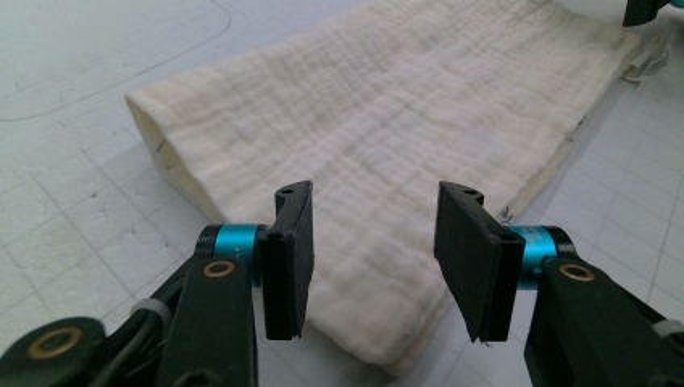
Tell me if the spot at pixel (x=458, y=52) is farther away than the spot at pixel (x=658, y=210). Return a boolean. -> true
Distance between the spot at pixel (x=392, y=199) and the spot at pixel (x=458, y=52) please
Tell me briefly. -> Best guess: 5.2 inches.
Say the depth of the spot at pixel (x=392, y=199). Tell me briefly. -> Roughly 6.1 inches.
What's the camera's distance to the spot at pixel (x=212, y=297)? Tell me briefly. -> Roughly 2.4 inches from the viewpoint.
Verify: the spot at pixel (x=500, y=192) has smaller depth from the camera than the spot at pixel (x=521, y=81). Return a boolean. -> true
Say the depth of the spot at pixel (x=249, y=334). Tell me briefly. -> Approximately 2.1 inches.
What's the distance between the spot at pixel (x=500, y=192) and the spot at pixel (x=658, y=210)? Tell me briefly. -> They're about 3.2 inches apart.
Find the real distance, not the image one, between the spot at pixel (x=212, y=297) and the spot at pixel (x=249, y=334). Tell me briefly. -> It's about 0.5 inches.
